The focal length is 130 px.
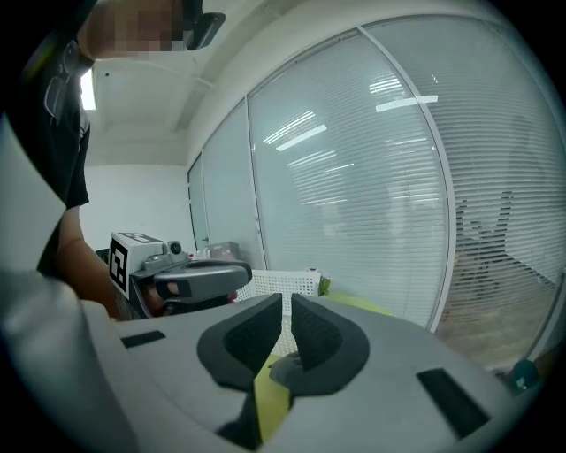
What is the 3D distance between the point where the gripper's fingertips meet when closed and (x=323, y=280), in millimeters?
510

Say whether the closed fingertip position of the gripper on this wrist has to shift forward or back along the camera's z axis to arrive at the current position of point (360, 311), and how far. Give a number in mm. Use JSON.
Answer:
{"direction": "back", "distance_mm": 39}

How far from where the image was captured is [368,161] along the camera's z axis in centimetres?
51.8

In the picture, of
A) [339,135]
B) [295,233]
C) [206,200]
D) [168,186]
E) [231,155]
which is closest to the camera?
[339,135]

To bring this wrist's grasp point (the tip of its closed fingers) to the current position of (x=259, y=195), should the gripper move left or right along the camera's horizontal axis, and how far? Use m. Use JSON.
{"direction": "left", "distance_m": 0.182}

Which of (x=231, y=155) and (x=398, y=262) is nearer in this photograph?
(x=398, y=262)

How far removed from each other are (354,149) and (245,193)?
835 millimetres

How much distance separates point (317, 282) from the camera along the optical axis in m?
0.476

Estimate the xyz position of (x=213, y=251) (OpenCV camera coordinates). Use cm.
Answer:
(-53.1, 19.0, 91.3)

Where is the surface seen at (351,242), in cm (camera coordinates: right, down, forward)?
(33.1, 8.4, 62.5)

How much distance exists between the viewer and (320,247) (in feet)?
2.388

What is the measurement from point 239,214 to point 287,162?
2.060ft

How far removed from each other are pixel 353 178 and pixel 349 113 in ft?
1.126

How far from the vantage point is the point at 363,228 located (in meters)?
0.580

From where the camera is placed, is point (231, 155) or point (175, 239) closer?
point (231, 155)

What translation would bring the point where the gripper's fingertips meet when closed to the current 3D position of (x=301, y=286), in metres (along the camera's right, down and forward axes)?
(0.071, 0.188, 0.401)

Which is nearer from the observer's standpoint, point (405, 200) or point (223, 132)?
point (405, 200)

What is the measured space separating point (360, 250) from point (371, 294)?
248mm

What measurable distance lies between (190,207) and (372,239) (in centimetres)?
274.1

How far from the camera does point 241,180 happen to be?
1.070m

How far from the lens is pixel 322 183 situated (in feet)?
2.208

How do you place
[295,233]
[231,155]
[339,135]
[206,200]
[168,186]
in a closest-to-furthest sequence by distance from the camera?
1. [339,135]
2. [295,233]
3. [231,155]
4. [206,200]
5. [168,186]

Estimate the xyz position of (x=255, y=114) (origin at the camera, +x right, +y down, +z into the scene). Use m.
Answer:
(-0.249, -0.924, 0.904)

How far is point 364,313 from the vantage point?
65mm

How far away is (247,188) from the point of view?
1.034 meters

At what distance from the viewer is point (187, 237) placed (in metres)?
2.136

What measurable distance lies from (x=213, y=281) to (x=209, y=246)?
1.189m
